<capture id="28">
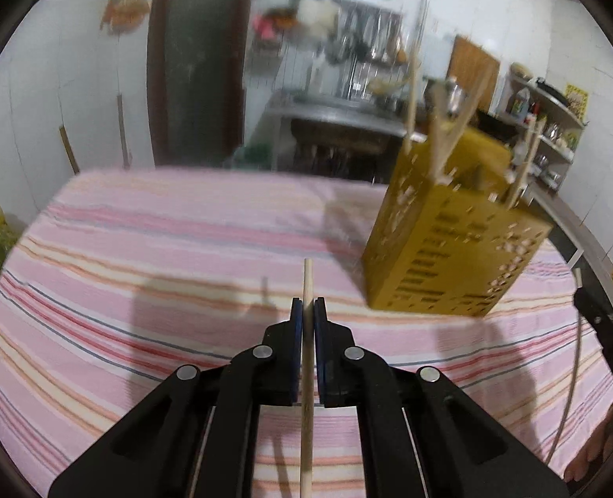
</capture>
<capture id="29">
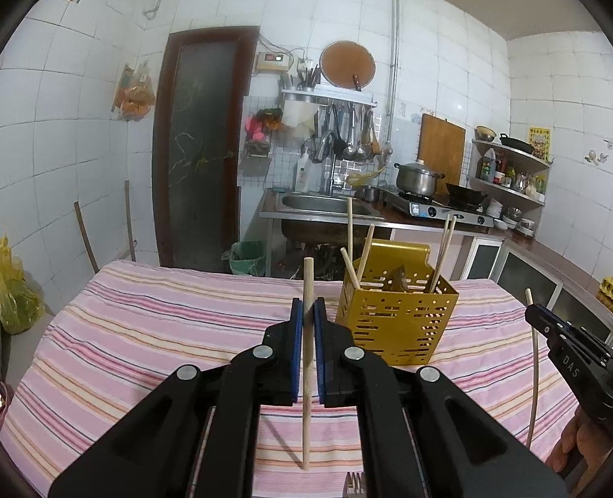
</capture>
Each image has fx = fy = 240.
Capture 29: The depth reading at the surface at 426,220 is 1.165 m.
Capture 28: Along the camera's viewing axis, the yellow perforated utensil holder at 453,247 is 0.155 m out.
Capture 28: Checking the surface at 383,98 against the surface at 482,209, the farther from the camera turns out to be the surface at 383,98.
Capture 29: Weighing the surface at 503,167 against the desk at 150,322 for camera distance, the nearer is the desk at 150,322.
